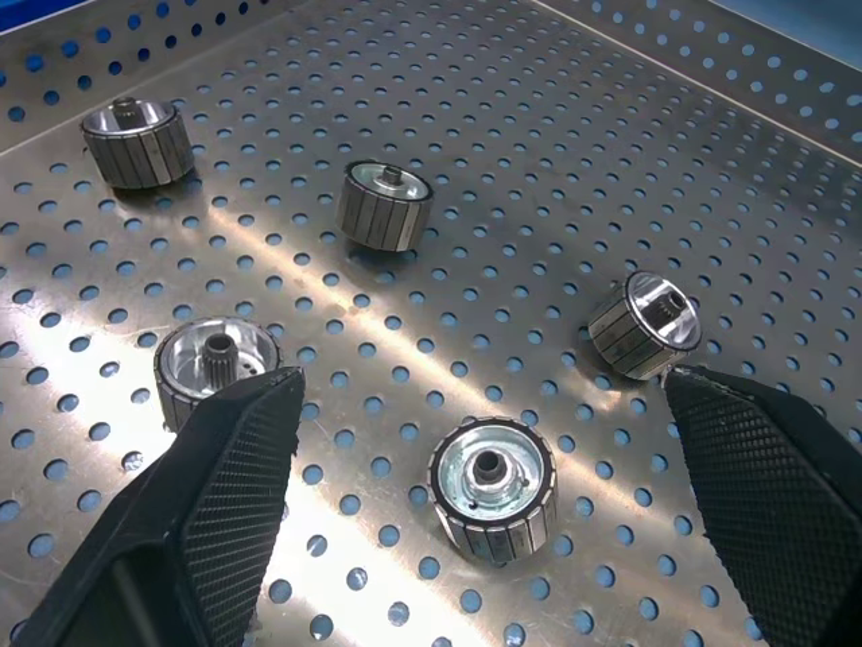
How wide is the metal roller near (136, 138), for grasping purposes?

3.7 centimetres.

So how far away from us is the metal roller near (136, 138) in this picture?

20.9 centimetres.

